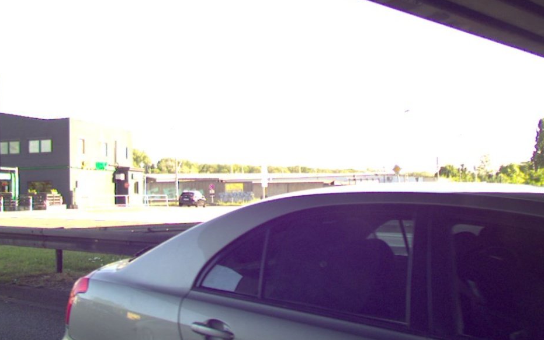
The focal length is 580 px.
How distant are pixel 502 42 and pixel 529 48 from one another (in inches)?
43.4

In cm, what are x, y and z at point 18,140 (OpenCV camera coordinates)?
(-2141, -241, 4864)

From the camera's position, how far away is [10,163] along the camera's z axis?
1915 inches

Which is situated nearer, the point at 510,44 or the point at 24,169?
the point at 510,44

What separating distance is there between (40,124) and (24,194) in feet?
19.2

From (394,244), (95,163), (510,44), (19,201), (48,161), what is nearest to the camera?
(394,244)

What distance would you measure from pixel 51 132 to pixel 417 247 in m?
48.5

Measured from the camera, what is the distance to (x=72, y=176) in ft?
156

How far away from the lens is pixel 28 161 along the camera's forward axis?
4827 centimetres

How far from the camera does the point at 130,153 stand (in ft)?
187

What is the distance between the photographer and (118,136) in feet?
180

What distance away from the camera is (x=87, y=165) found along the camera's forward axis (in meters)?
49.5

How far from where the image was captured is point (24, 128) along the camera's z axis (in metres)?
48.3

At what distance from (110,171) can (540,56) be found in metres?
43.8

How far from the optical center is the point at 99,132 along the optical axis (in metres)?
51.9

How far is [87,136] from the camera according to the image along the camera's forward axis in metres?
50.0

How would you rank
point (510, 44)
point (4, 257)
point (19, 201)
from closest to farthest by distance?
point (4, 257) < point (510, 44) < point (19, 201)

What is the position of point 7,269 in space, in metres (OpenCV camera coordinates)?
(-4.43, 1.61, 9.58)

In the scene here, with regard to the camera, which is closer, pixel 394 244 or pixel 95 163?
pixel 394 244

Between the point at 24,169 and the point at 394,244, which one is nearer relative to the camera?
the point at 394,244

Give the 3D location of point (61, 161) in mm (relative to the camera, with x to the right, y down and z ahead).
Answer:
(-17412, -657, 47429)

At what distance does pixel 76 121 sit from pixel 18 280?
4191 cm

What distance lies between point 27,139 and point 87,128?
4972mm
